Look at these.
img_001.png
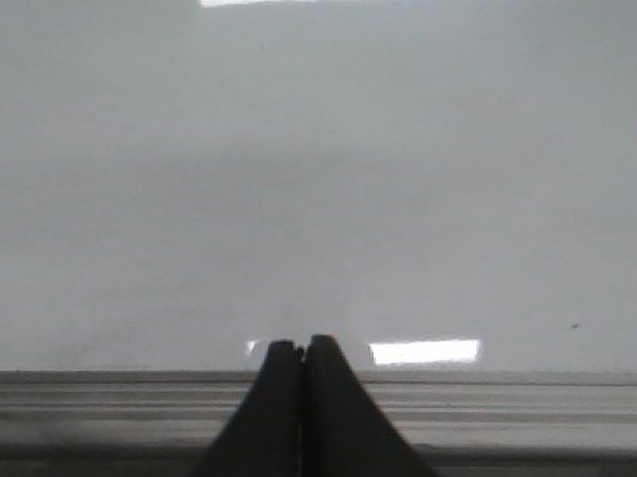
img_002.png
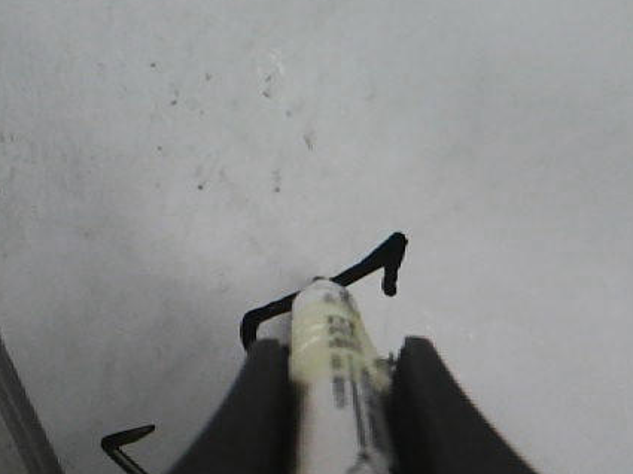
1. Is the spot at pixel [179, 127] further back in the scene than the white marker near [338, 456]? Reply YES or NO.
YES.
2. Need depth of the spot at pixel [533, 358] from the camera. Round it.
It's 7 in away.
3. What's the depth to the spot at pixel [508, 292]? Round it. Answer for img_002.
About 7 in.
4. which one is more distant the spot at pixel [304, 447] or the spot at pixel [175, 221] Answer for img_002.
The spot at pixel [175, 221] lies farther out.
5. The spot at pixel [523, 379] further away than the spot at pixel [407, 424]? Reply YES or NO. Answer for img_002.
YES.
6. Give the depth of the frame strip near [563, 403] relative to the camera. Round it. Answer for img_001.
6 in, roughly.
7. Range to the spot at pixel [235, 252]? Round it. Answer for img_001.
The camera is 7 in from the spot at pixel [235, 252].
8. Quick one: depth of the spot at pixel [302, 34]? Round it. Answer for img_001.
Its depth is about 7 in.
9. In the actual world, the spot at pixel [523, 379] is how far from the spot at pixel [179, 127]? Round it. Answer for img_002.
Somewhere around 5 in.
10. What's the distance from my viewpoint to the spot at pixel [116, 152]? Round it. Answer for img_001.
Roughly 7 in.
